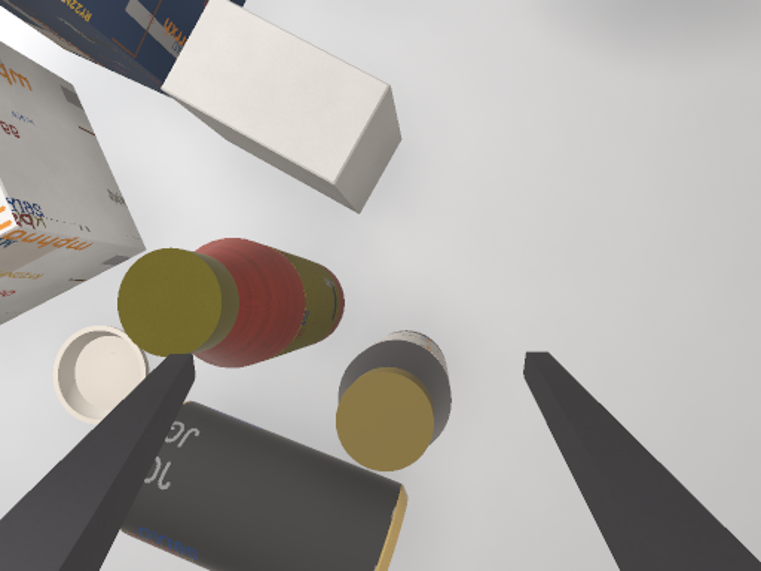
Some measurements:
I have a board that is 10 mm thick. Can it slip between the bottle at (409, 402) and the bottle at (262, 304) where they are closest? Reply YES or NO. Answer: YES
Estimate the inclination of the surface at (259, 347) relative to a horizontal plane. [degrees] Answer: 71 degrees
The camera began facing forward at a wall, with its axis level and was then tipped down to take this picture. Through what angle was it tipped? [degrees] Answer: 84 degrees
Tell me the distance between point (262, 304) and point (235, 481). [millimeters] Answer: 102 mm
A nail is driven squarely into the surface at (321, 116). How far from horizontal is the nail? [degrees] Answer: 90 degrees
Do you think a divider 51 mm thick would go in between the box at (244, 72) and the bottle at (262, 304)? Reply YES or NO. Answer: NO
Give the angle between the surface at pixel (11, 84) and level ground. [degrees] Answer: 90 degrees
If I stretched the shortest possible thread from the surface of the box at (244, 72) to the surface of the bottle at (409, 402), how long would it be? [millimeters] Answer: 67 mm
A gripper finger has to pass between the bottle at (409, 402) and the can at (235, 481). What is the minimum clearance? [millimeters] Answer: 27 mm
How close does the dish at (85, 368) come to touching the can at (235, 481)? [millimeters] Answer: 29 mm
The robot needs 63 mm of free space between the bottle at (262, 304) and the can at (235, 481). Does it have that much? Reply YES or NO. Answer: NO
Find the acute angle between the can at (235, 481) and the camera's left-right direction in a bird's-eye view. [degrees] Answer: 20 degrees
